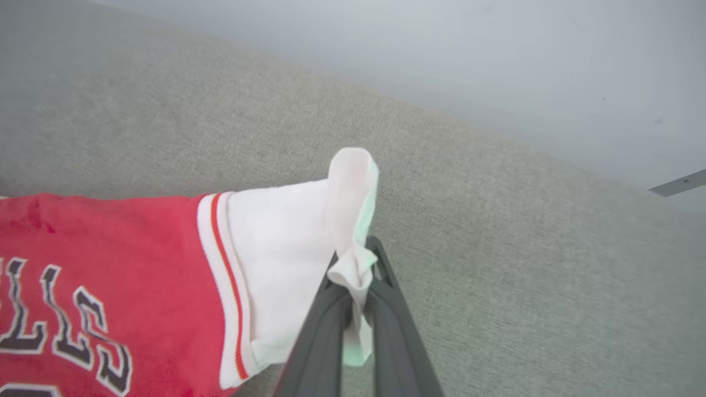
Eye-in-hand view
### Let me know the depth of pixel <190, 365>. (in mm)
The camera's distance to pixel <190, 365> comes out to 139 millimeters.

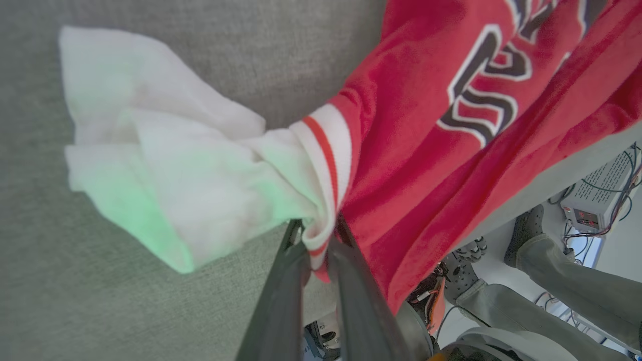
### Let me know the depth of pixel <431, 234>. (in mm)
The camera's distance to pixel <431, 234> comes out to 155 millimeters.

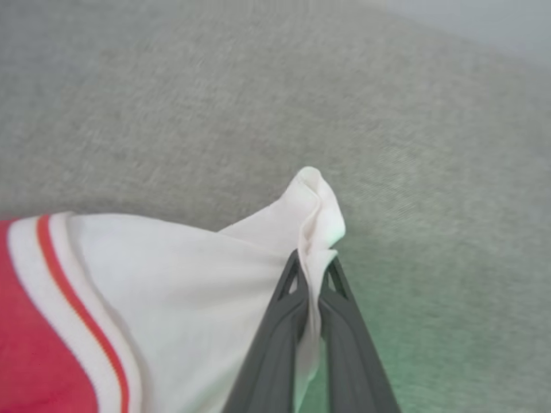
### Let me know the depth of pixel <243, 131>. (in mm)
The camera's distance to pixel <243, 131> comes out to 131 millimeters.

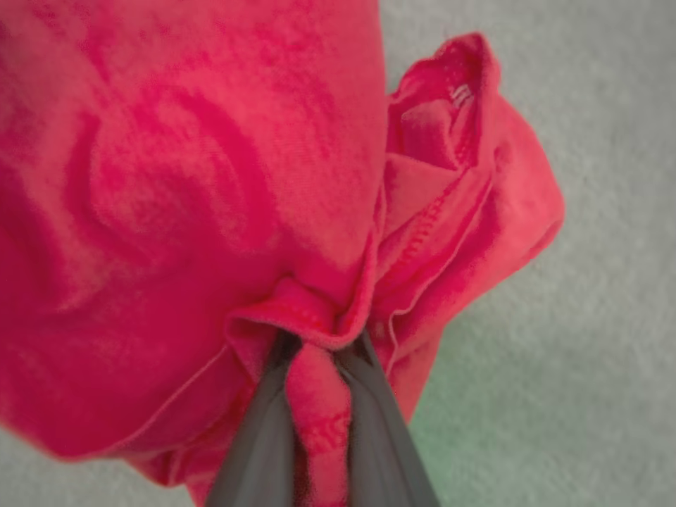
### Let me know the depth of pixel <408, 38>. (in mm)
The camera's distance to pixel <408, 38> comes out to 140 millimeters.

